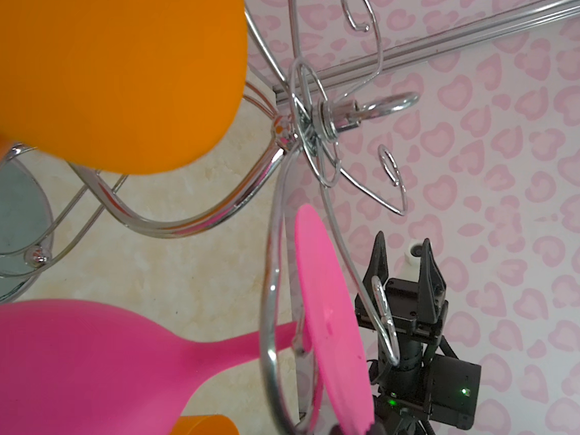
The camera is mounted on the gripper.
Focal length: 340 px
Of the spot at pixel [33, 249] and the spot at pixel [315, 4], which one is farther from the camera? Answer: spot at pixel [315, 4]
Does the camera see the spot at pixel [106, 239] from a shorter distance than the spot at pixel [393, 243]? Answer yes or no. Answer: Yes
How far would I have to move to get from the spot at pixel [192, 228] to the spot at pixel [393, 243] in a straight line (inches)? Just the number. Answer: 24.4
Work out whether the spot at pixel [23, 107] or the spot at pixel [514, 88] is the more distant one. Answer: spot at pixel [514, 88]
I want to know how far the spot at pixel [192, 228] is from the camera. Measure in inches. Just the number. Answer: 7.5
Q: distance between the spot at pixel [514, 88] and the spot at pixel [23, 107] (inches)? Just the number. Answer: 31.9
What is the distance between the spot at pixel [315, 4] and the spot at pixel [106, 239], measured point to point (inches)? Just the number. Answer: 20.0
